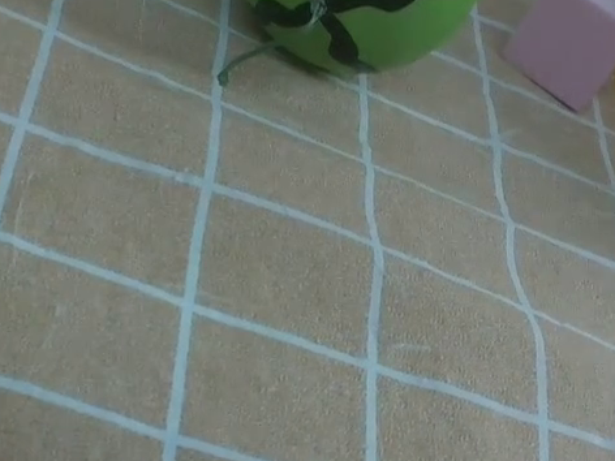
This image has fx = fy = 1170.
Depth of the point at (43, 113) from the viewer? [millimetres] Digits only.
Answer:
285
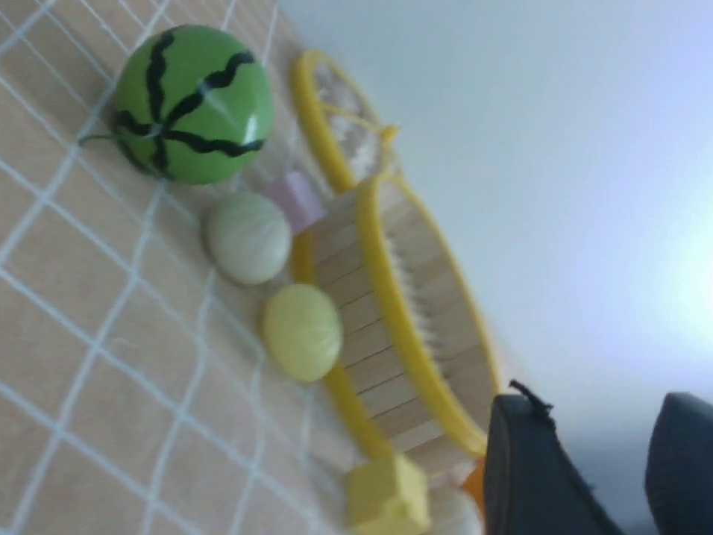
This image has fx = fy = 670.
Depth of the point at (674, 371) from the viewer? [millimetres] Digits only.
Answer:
1103
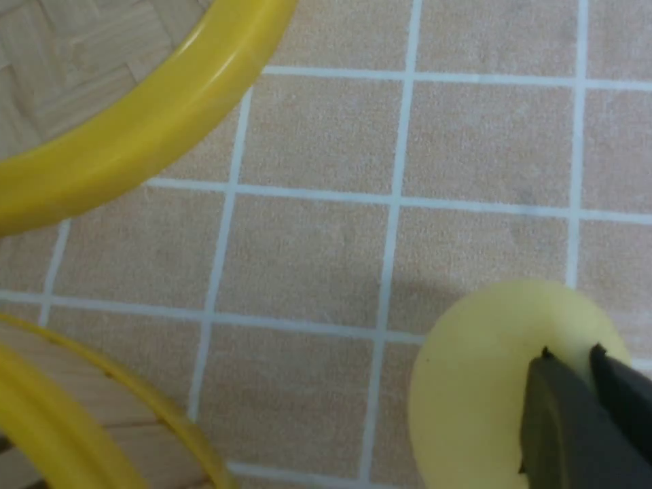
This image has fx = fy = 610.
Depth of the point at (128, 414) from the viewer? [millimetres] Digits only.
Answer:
133
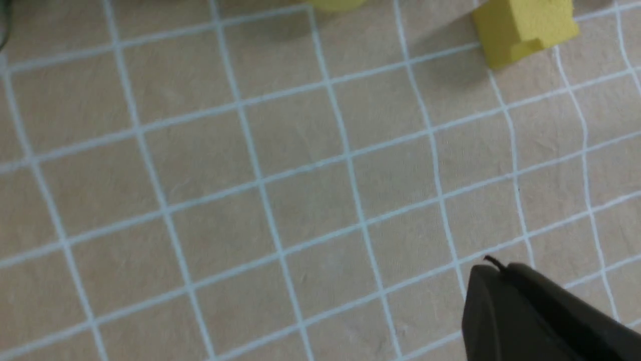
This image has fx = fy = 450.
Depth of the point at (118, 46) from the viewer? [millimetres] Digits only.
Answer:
219
